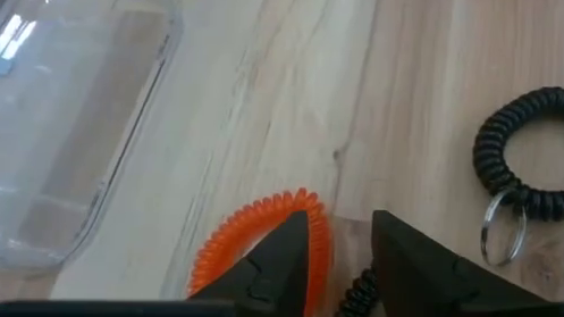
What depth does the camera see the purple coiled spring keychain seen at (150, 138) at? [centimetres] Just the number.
purple coiled spring keychain not found

Quick sanity check: the black coil seen at (354, 302) more than 20 cm out from the camera?
no

